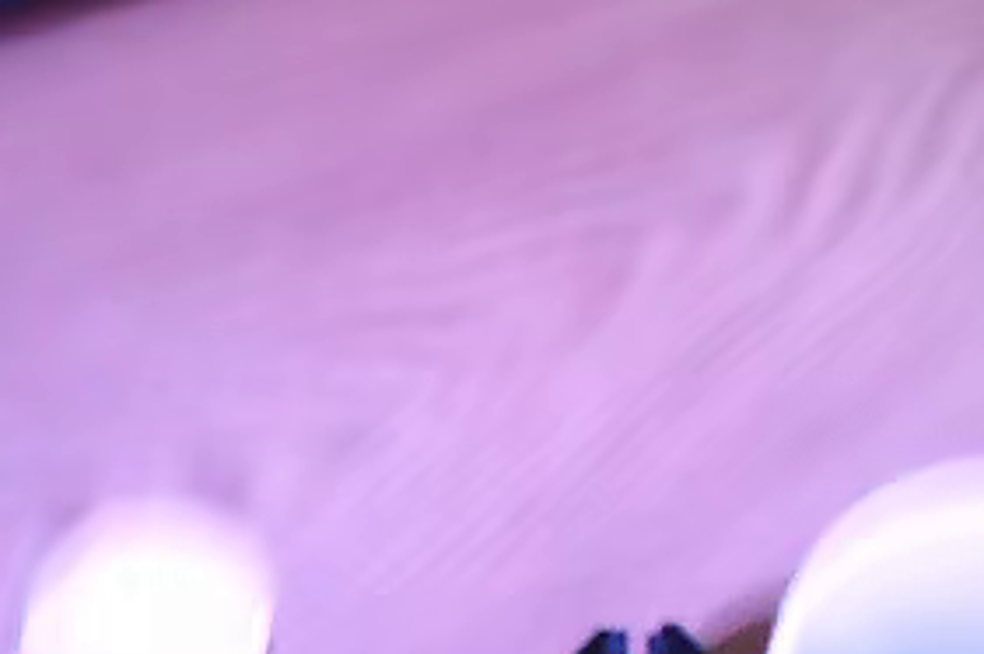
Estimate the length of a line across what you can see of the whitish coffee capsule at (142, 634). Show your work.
Physical span: about 3.7 cm
Edge pixels: (23, 620), (266, 650)
Span in the image = sqrt((266 - 23)^2 + (650 - 620)^2) = 245 px
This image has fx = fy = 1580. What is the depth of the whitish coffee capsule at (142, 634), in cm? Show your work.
Depth = focal length * physical span / span in the image = 1580 * 3.7 / 245 = 23.9 cm
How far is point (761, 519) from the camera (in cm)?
31.6
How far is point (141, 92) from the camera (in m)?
0.372
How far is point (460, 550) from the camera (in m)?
0.304
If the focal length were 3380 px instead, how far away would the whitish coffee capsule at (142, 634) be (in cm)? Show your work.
Depth = focal length * physical span / span in the image = 3380 * 3.7 / 245 = 51.0 cm
